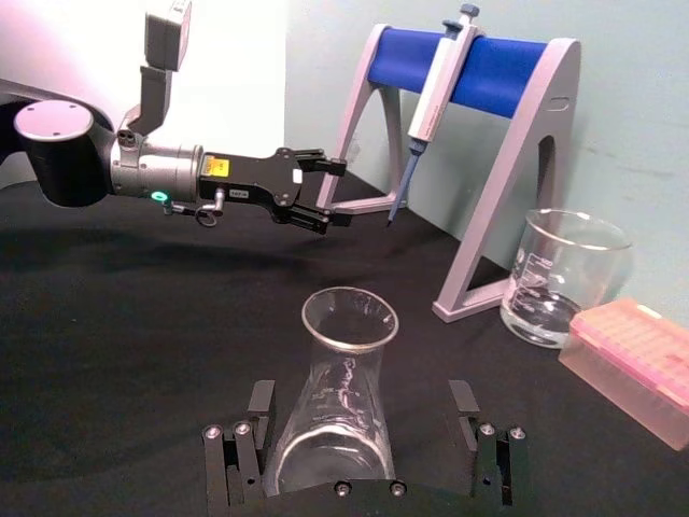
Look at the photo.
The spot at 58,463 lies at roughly 273 millimetres from the camera.
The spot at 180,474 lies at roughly 274 millimetres from the camera.
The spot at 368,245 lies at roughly 588 millimetres from the camera.
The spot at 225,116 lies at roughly 1079 millimetres from the camera.
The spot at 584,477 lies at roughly 295 millimetres from the camera.
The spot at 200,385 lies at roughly 341 millimetres from the camera.
